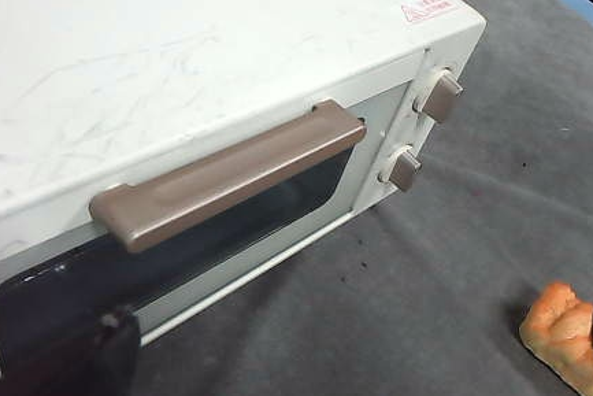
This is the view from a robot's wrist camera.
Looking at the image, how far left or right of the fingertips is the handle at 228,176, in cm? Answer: left 6.2
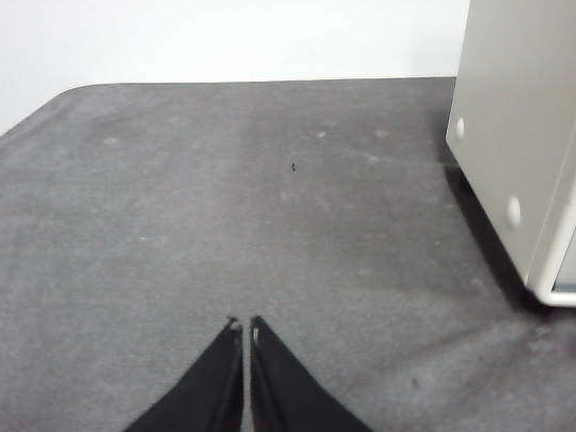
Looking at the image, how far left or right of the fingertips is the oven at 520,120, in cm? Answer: right 15.5
